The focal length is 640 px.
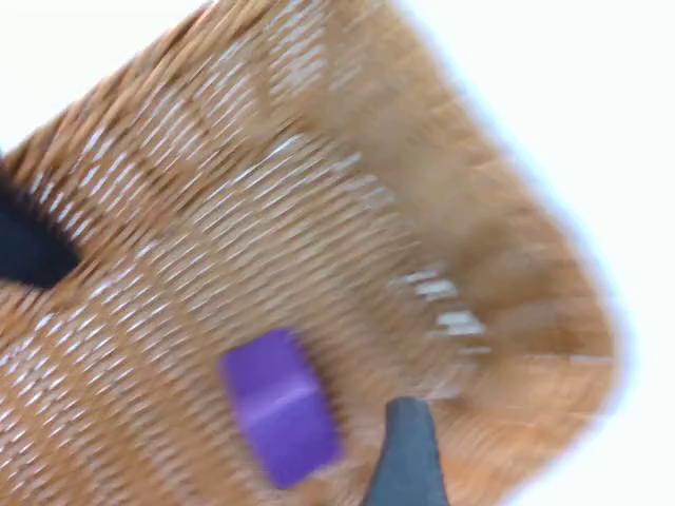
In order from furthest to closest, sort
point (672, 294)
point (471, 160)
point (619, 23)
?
point (619, 23)
point (672, 294)
point (471, 160)

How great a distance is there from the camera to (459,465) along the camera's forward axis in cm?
32.9

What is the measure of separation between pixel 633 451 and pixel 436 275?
0.143m

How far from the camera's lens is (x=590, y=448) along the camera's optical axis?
13.67 inches

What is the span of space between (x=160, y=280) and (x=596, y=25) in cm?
30.2

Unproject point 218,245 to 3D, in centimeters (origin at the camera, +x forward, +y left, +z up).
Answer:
(33.6, 6.1, 1.4)

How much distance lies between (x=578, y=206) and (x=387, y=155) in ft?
0.417

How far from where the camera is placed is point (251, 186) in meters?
0.332

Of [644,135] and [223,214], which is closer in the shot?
[223,214]

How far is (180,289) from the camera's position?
0.336 metres

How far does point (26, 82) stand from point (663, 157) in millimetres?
379

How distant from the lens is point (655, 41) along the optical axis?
0.396 metres

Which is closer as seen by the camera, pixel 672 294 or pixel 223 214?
pixel 223 214

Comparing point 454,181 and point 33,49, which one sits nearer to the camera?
point 454,181

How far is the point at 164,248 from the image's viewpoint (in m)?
0.336

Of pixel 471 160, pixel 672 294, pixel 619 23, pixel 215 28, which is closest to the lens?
pixel 215 28

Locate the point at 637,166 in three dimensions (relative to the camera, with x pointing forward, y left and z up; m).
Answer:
(0.380, -0.176, 0.062)

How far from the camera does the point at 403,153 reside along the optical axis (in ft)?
1.059

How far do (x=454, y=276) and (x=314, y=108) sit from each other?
11.2cm

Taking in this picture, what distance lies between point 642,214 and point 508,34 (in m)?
0.135

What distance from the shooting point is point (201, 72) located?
11.78 inches

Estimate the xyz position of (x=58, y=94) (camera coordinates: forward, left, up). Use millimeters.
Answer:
(386, 165, 105)

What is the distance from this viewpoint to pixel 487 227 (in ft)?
1.071
